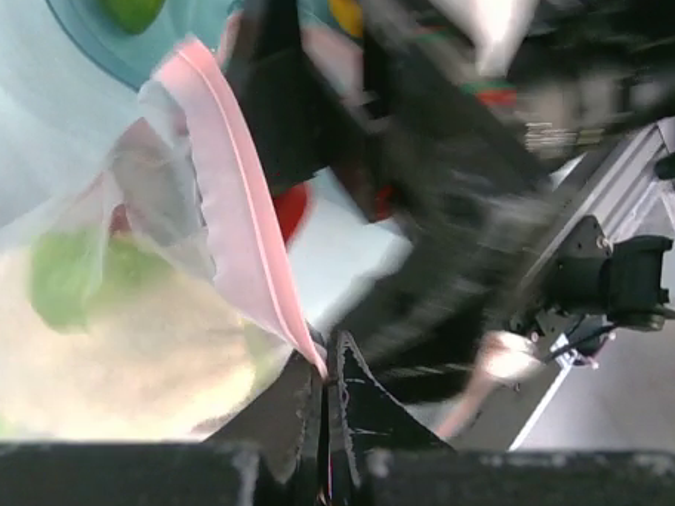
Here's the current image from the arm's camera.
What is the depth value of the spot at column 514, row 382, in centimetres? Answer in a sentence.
From the viewpoint of this photo, the spot at column 514, row 382 is 60.5 cm away.
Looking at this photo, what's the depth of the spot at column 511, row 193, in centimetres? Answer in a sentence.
From where the picture was taken, the spot at column 511, row 193 is about 13.2 cm away.
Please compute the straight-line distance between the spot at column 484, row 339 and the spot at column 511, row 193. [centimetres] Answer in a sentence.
The spot at column 511, row 193 lies at a distance from the spot at column 484, row 339 of about 6.3 cm.
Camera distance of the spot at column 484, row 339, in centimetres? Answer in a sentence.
The camera sees the spot at column 484, row 339 at a depth of 18.0 cm.
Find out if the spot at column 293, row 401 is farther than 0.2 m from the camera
No
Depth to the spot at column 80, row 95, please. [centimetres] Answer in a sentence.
Relative to the camera, the spot at column 80, row 95 sits at a depth of 39.1 cm.
